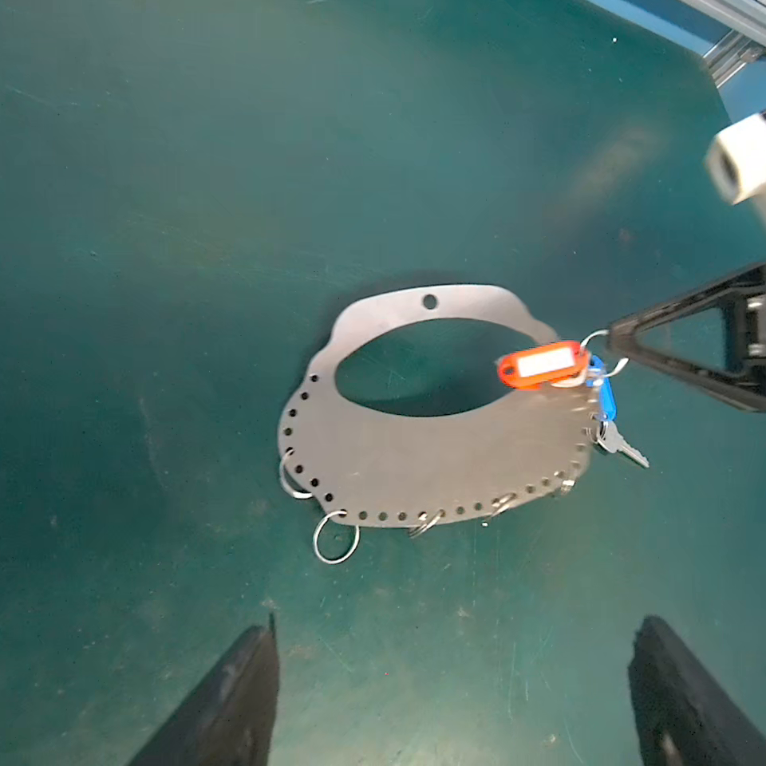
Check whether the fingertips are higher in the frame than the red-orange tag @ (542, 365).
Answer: No.
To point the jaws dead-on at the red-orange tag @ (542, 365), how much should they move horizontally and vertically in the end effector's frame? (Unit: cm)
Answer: Right by 5.4 centimeters, then down by 6.1 centimeters.
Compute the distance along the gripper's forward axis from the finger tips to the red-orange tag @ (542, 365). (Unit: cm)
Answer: 20.4 centimeters.
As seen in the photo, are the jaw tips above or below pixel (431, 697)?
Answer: Above.
